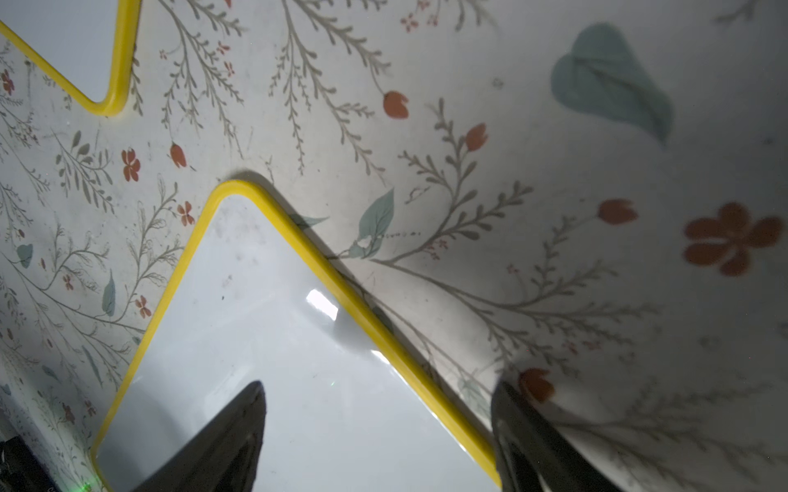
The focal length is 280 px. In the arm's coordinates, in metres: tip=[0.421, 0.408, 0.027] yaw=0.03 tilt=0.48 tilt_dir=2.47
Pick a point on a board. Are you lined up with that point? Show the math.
Board: pixel (264, 340)
Going straight down, the gripper lands at: (395, 377)
Offset right in the picture ≈ -0.065 m
Offset up in the picture ≈ 0.001 m
Picture right, in the arm's axes = (cos(yaw), sin(yaw)) = (cos(0.03), sin(0.03)) = (1.000, 0.030)
Picture up, in the arm's axes = (-sin(yaw), cos(yaw)) = (-0.030, 1.000)
Move = offset right * picture right + offset up * picture up = -0.065 * (1.000, 0.030) + 0.001 * (-0.030, 1.000) = (-0.065, -0.001) m
Goal = tip + move = (0.421, 0.408) + (-0.065, -0.001) = (0.356, 0.407) m
Distance to move = sqrt((-0.065)^2 + (-0.001)^2) = 0.065 m
Lined up (within 0.02 m)? 0.065 >= 0.02, so no
